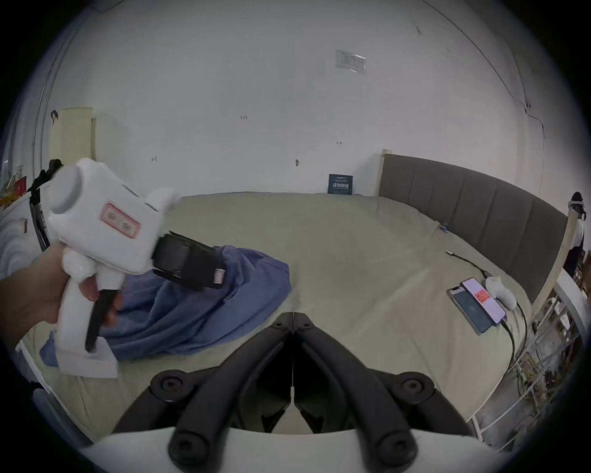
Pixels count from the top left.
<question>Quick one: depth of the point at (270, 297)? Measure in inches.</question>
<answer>about 10.2 in</answer>
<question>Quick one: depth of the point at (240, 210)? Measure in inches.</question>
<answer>about 26.7 in</answer>
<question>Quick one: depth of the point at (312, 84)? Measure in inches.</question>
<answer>about 32.1 in</answer>
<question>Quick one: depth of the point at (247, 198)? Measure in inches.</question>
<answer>about 34.2 in</answer>
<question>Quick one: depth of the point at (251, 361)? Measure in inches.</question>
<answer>about 2.3 in</answer>
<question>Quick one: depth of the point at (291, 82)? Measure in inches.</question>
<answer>about 31.3 in</answer>
